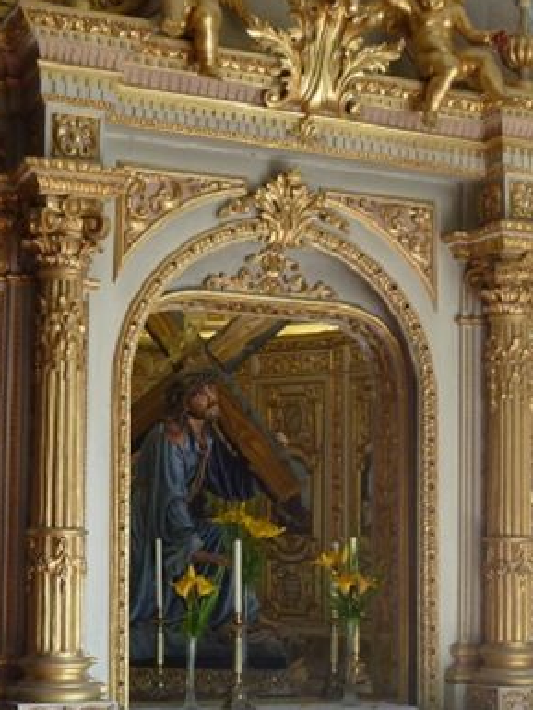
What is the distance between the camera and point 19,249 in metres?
4.59

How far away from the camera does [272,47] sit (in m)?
4.91

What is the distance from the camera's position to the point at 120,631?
459 cm

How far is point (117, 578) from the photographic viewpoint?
4.59 meters

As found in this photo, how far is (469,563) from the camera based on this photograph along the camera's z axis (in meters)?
5.16

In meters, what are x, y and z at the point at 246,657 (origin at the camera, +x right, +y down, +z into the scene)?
(-0.07, 1.11, 5.17)

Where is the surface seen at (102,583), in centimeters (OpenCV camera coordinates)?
(-53, 74, 458)

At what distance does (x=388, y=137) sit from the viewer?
16.9 ft

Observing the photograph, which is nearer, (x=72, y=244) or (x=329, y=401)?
(x=72, y=244)

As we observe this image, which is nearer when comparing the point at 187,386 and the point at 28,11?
the point at 28,11

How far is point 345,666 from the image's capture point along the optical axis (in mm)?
5159

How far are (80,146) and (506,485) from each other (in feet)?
6.26

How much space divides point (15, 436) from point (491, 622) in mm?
1820

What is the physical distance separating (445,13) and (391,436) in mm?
1525

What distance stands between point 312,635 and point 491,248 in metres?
1.61

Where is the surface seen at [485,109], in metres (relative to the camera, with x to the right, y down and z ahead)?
(0.79, -0.88, 5.23)

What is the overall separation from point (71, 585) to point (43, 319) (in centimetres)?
83

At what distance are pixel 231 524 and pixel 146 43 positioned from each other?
1701 mm

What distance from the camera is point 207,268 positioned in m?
5.01

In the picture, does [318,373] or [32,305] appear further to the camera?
[318,373]

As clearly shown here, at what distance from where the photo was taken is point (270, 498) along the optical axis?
17.9 ft
